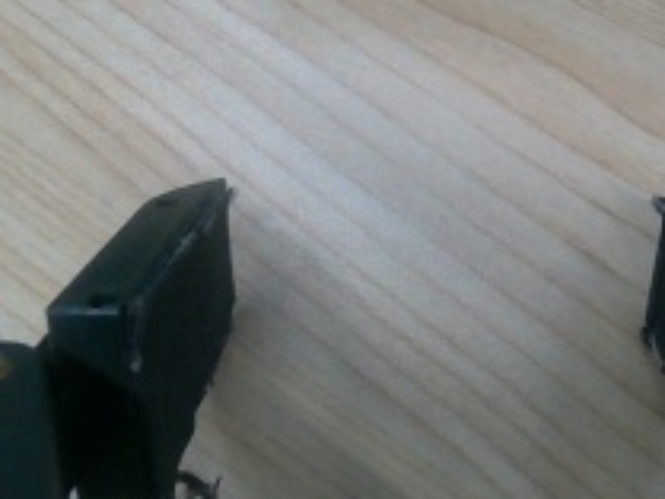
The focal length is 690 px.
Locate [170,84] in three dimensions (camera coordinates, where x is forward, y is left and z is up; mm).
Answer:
(129, 30, 31)

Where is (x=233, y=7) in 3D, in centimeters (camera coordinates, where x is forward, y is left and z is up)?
(13.7, 2.0, 4.8)

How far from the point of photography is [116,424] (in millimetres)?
63

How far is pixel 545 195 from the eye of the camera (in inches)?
4.52

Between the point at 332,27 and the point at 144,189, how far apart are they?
0.05m

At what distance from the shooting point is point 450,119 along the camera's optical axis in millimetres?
122

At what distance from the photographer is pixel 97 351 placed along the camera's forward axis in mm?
60

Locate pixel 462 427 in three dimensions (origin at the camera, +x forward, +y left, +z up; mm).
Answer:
(100, -19, -25)

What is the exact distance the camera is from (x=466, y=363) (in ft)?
0.34

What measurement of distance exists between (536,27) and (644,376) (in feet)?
0.23

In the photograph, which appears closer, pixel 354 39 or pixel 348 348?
pixel 348 348

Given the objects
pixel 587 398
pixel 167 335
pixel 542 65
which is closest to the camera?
pixel 167 335

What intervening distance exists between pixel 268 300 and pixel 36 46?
7.2cm

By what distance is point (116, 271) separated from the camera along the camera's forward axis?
0.07m

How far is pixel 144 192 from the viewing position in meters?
0.12

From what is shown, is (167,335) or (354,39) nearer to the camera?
(167,335)

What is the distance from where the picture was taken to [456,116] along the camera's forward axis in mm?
122

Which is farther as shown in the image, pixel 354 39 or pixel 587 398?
pixel 354 39

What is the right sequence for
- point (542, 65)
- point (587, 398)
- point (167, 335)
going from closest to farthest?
point (167, 335) → point (587, 398) → point (542, 65)

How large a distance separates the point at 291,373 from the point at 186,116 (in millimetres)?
52

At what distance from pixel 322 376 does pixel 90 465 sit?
4.4 cm

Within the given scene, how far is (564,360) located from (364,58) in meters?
0.07

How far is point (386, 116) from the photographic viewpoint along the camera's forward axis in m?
0.12
